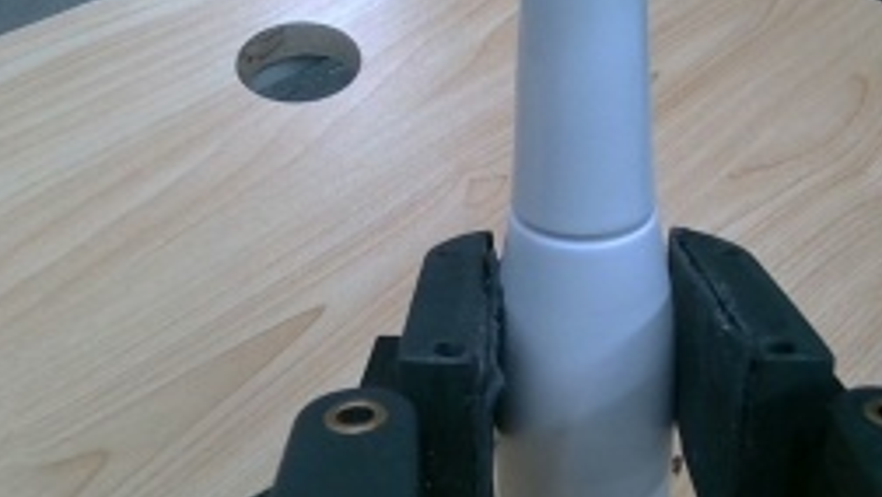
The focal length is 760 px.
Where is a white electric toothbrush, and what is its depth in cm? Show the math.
Pixel: (582, 418)
Edges: (506, 250), (663, 253)
Span in pixels = sqrt((663 - 506)^2 + (253 - 250)^2) = 157 px
True span: about 1.9 cm
Distance = focal length * true span / span in pixels = 760 * 1.9 / 157 = 9.2 cm
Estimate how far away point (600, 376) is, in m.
0.092
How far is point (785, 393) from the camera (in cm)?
7.4
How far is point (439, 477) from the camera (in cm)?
7.8
